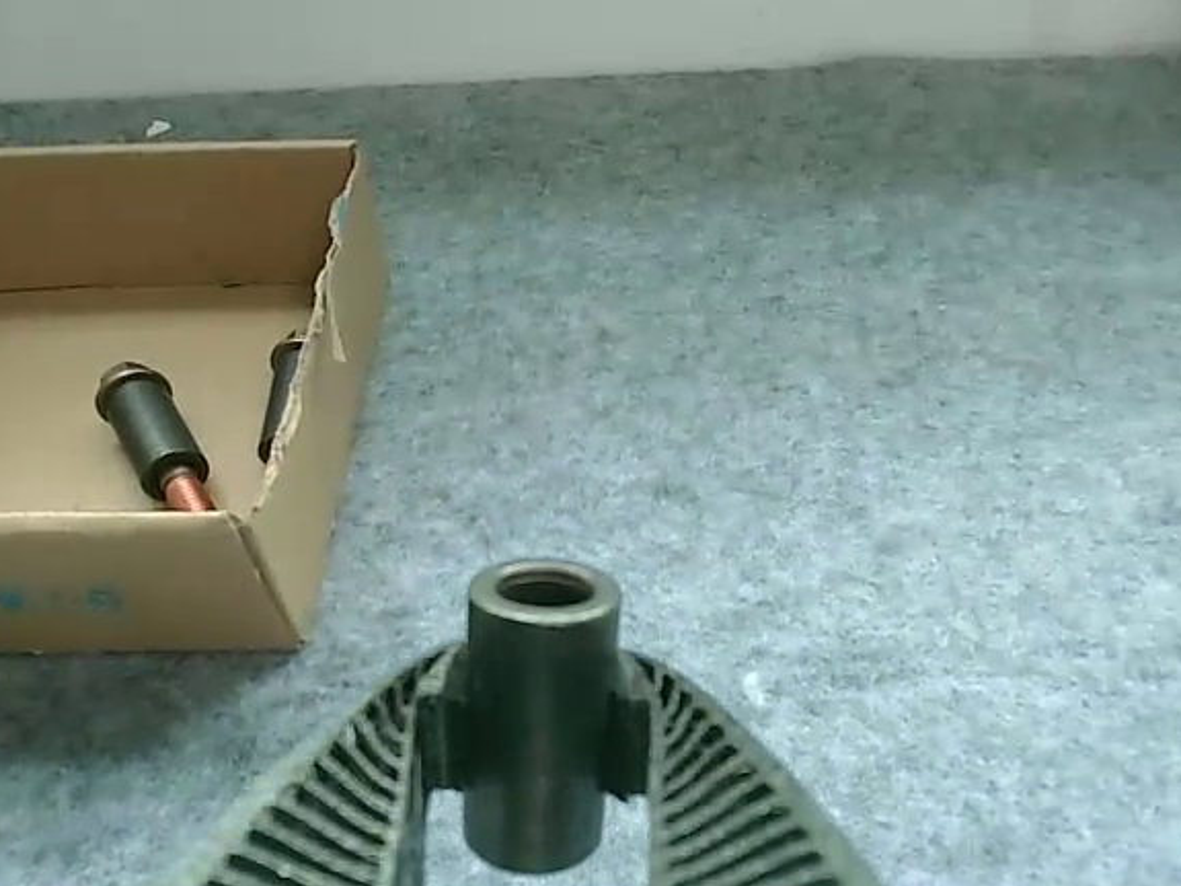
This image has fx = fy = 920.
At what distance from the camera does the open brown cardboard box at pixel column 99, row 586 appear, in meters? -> Approximately 0.208 m.
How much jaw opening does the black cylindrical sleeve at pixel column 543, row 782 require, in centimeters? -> Approximately 1.6 cm.
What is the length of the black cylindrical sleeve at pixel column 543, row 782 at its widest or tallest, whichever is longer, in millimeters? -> Approximately 37 mm.
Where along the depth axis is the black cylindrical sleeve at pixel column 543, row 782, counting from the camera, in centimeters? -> Approximately 10.8 cm.
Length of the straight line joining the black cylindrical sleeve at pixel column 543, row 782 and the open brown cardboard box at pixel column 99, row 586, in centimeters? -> Approximately 14.6 cm.
